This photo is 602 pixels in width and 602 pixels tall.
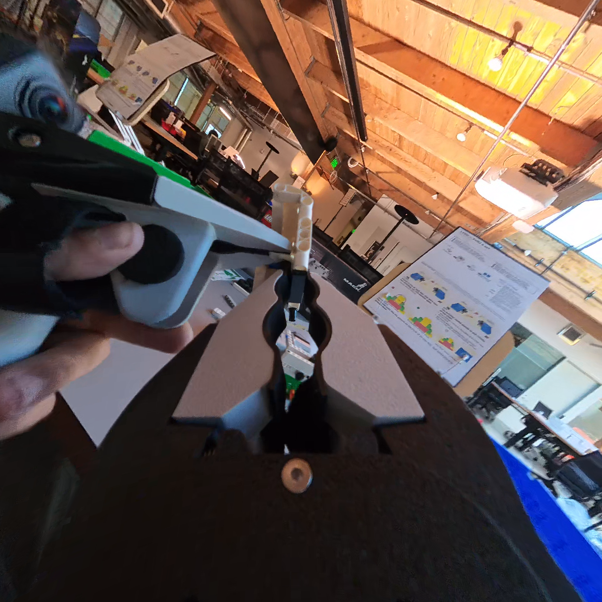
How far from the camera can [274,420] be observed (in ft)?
0.60

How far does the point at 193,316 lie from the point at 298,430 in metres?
0.29

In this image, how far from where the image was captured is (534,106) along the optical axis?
9.226ft

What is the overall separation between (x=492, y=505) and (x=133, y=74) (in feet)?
4.87

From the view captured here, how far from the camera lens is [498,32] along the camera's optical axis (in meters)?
2.43

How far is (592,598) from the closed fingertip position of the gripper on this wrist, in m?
0.59

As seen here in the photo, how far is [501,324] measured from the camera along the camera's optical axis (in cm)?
63.2

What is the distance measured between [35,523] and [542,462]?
6.46 meters

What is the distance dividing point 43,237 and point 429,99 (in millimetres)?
5058

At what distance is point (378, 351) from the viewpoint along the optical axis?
0.273 ft

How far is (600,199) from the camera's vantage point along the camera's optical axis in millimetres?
4346

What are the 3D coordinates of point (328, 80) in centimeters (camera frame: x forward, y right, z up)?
(474.4, 51.5, 414.3)

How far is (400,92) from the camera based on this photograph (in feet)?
13.24

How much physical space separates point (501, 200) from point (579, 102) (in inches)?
38.83

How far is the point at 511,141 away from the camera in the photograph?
3.33m

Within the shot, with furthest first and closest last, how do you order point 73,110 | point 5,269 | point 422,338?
point 422,338 > point 73,110 > point 5,269

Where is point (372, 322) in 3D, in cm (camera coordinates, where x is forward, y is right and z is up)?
(9.6, 2.7, -0.8)

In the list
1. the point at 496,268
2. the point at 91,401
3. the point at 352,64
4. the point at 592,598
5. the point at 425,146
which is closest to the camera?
the point at 91,401

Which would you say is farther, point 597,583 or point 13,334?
point 597,583

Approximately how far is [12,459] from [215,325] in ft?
0.58

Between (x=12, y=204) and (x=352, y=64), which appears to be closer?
(x=12, y=204)

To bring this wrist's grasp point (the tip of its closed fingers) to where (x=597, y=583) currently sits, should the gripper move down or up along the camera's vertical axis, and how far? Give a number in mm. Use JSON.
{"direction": "down", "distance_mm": 394}

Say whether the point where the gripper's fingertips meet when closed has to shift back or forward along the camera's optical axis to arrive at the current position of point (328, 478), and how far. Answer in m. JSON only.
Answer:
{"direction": "back", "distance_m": 0.103}

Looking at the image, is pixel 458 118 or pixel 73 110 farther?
pixel 458 118

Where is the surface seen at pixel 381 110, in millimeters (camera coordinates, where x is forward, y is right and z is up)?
(4532, 1443, 3418)

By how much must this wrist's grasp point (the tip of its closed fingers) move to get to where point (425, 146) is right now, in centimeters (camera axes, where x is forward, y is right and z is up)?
(416.2, 213.5, 262.3)
